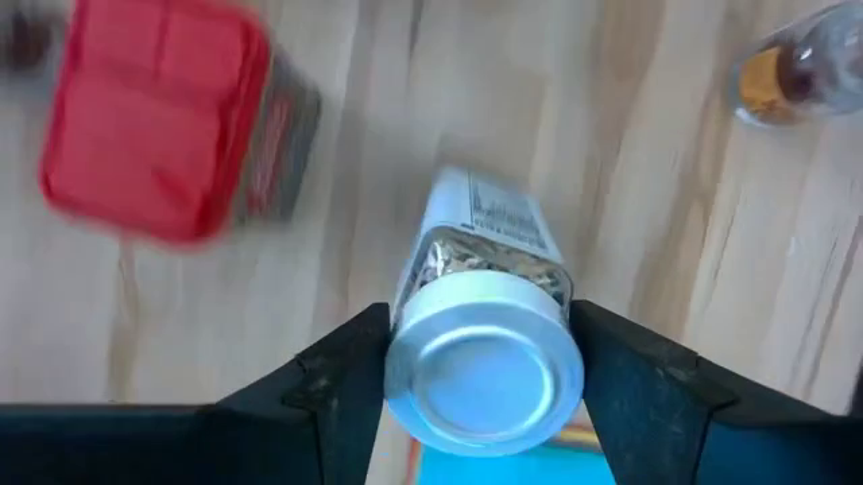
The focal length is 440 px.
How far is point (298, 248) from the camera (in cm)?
19.1
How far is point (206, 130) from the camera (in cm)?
10.5
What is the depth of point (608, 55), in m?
0.188
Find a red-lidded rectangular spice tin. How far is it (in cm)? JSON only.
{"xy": [184, 120], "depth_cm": 10.4}
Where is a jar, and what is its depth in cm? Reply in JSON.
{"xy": [483, 381], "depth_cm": 9.5}
